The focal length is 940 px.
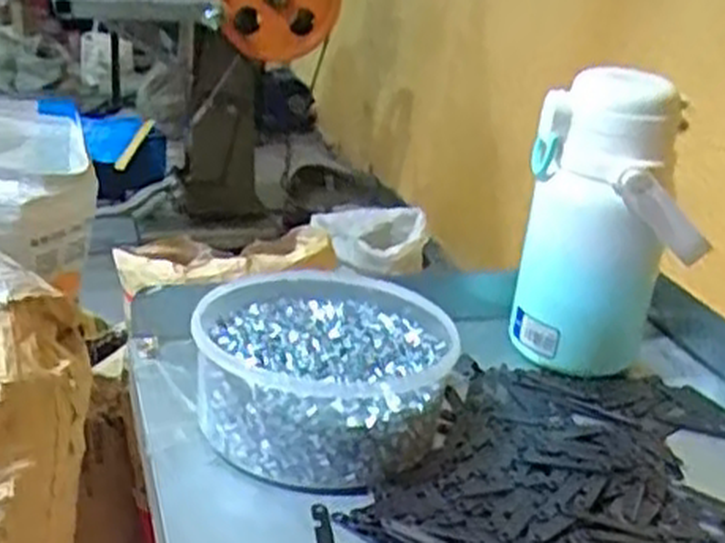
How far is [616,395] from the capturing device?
2.055 ft

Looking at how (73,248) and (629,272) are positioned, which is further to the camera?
(73,248)

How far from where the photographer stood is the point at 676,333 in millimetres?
716

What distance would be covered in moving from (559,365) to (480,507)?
19.4 cm

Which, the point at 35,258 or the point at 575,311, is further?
the point at 35,258

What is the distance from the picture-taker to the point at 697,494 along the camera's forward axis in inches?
20.82

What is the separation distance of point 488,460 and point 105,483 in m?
0.96

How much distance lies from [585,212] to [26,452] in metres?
0.84

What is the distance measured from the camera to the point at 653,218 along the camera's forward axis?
596 mm

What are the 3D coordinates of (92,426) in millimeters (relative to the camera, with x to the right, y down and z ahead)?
(-403, 232, 1387)

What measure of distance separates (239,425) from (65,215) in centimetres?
107.3

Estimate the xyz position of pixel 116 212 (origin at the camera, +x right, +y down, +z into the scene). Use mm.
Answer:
(-759, -182, 2867)

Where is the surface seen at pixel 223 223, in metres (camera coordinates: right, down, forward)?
(-0.441, -0.153, 2.958)

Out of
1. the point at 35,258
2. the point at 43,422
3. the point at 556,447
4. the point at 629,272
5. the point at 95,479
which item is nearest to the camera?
the point at 556,447

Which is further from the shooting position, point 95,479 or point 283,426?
point 95,479

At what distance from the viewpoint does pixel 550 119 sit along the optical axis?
0.61 metres

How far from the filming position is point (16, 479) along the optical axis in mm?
1165

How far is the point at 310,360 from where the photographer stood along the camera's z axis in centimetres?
52.0

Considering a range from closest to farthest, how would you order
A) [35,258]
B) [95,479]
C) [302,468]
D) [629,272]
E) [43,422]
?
[302,468]
[629,272]
[43,422]
[95,479]
[35,258]

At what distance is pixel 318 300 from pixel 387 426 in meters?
0.12

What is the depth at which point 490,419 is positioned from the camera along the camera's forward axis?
0.58 meters

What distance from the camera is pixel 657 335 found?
0.73 m

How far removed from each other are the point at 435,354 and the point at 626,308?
0.17 meters
